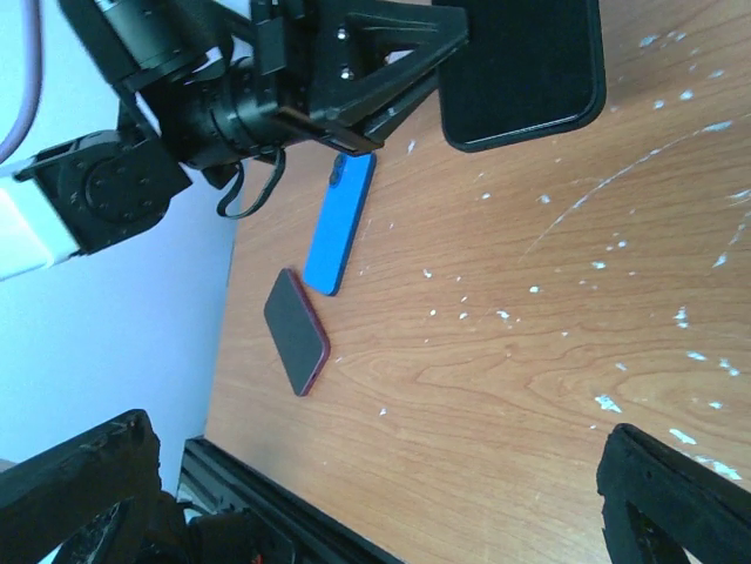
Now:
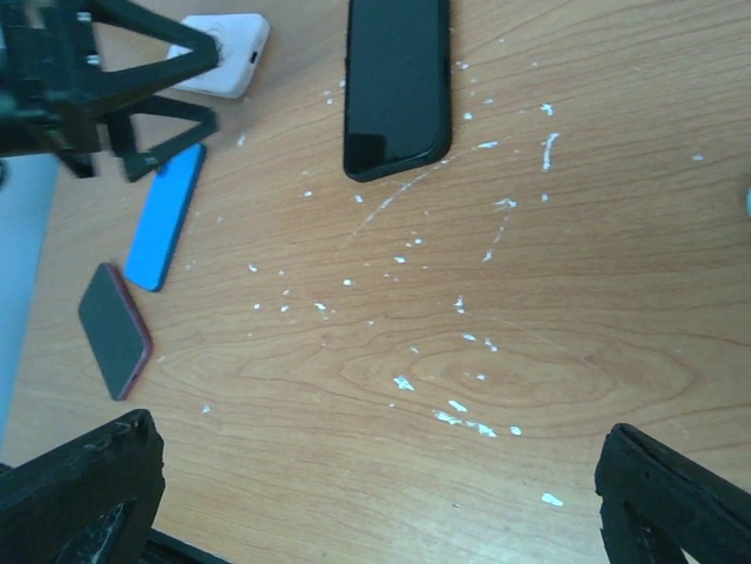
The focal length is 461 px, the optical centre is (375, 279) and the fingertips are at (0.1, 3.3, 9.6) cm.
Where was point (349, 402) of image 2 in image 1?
[539, 418]
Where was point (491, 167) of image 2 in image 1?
[722, 153]
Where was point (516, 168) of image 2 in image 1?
out of view
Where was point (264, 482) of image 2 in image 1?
[445, 491]
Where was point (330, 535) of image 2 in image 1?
[519, 558]
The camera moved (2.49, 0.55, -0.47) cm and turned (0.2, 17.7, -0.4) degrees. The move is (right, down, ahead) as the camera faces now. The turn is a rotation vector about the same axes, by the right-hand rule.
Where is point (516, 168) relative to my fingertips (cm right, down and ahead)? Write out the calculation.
In image 1: out of view, so can't triangulate
Depth by eye ≈ 24.1 cm
Right of the camera = (x - centre x) × depth / focal length = (516 - 375) × 24.1 / 461 = 7.4 cm
Down from the camera = (y - centre y) × depth / focal length = (168 - 279) × 24.1 / 461 = -5.8 cm
Offset = (right, down, depth) - fingertips = (7.4, -5.8, 24.1) - (0.1, 3.3, 9.6) = (7.3, -9.1, 14.5) cm
Between the fingers? no
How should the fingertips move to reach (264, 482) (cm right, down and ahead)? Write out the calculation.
In image 1: (445, 491)
Lens distortion: small
Without the rotation = (445, 491) rotated by (-0.2, -17.7, 0.4) degrees = (300, 493)
Shift in x = 300 - 264 = 36 px
Pixels from centre = 300 - 375 = -75 px
Depth = (focal length × move right - pixels from centre × move ahead) / shift = (461 × 2.49 - (-75) × (-0.47)) / 36 = (1147.89 - 35.25) / 36 = 1112.64 / 36 = 30.9 cm
Right of the camera = (x - centre x) × depth / focal length = (264 - 375) × 30.9 / 461 = -7.4 cm
Down from the camera = (y - centre y) × depth / focal length = (482 - 279) × 30.9 / 461 = 13.6 cm
Offset = (right, down, depth) - fingertips = (-7.4, 13.6, 30.9) - (0.1, 3.3, 9.6) = (-7.5, 10.3, 21.3) cm
Between the fingers? no
